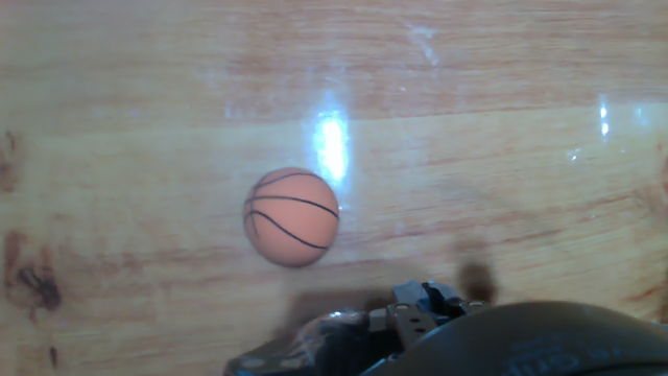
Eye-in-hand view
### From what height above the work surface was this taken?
The camera is at 332mm.

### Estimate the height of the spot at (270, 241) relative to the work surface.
Its height is 53mm.

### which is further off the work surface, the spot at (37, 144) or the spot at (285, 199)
It's the spot at (285, 199).

